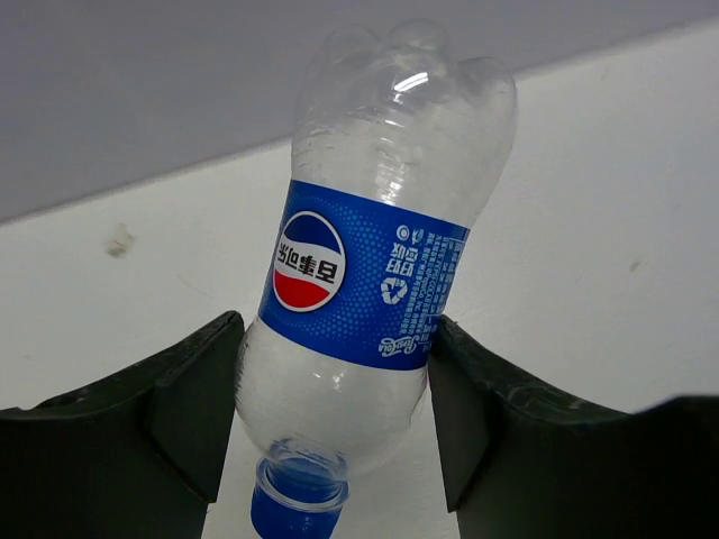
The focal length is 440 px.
The camera sees pixel (x=660, y=107) at a depth of 43.1 cm.
The camera sees pixel (x=224, y=208) at a depth of 40.3 cm.
The camera sees pixel (x=235, y=353) at a depth of 13.5 cm.
The camera sees pixel (x=318, y=399) at a depth of 11.4 cm.
The camera sees pixel (x=60, y=229) at a depth of 39.7 cm.
The camera sees pixel (x=565, y=222) at a depth of 40.3 cm.
Pixel (x=208, y=499) is at a depth of 11.2 cm.
